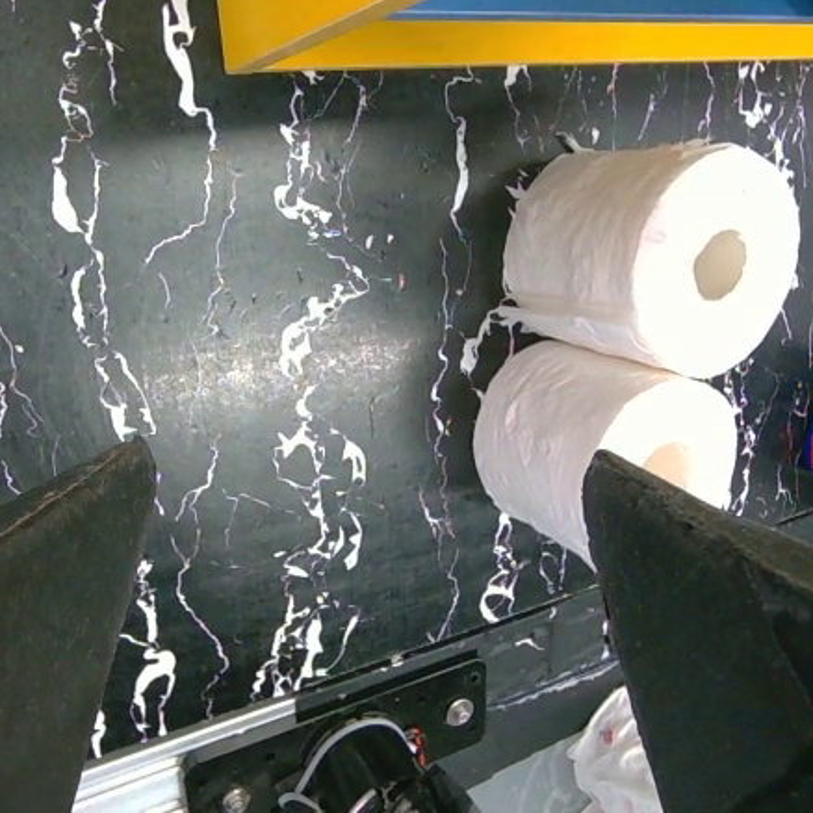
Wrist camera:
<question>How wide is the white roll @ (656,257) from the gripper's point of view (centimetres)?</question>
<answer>10.2 centimetres</answer>
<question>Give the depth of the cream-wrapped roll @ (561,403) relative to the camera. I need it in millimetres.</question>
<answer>375 millimetres</answer>
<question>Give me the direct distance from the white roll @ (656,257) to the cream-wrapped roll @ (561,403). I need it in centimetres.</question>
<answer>8.9 centimetres</answer>
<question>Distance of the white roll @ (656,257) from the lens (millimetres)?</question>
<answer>325 millimetres</answer>
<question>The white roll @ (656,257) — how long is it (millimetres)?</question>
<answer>144 millimetres</answer>
